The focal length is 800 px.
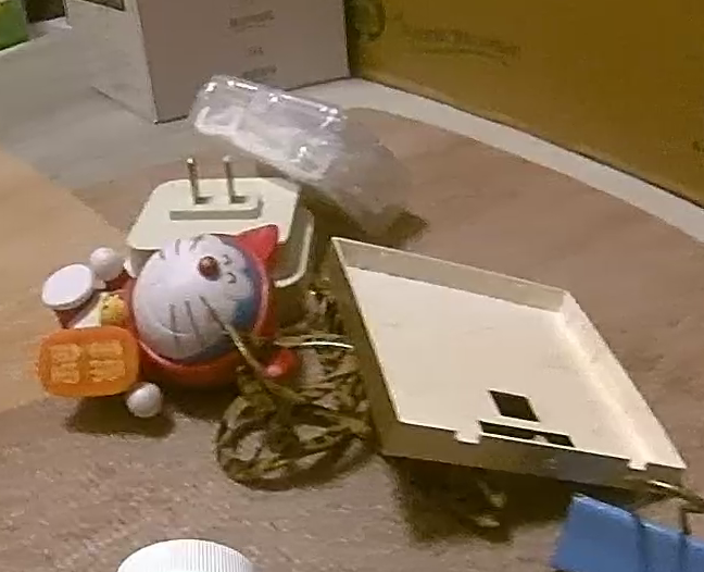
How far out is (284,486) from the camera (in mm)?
205

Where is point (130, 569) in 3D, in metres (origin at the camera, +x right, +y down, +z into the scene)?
(-0.039, 0.050, 0.133)

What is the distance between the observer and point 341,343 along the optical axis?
0.710 ft

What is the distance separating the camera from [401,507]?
0.20 m

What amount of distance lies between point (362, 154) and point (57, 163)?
7.39 inches

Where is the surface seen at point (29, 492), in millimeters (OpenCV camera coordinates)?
(-87, 55, 202)

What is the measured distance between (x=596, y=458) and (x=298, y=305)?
0.09 meters

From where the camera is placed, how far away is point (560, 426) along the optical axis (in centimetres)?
20.8

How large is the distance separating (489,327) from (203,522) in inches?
4.06

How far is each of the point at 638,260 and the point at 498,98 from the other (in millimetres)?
150

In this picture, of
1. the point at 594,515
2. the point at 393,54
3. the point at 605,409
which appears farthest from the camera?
the point at 393,54

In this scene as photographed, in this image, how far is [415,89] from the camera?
18.45 inches

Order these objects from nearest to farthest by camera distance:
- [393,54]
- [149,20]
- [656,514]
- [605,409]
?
[656,514] < [605,409] < [149,20] < [393,54]

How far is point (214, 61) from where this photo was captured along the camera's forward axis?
1.463 feet

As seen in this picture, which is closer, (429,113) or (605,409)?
(605,409)

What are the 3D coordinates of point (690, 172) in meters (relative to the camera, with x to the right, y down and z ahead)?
(0.154, -0.057, 0.345)

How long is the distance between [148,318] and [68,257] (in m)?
0.11

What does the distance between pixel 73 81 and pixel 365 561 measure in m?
0.45

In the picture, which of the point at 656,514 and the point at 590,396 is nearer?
the point at 656,514

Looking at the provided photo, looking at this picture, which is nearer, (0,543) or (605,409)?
(0,543)

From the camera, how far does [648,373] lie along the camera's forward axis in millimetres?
244

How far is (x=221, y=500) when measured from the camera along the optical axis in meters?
0.20

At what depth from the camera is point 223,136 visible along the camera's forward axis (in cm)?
31.3
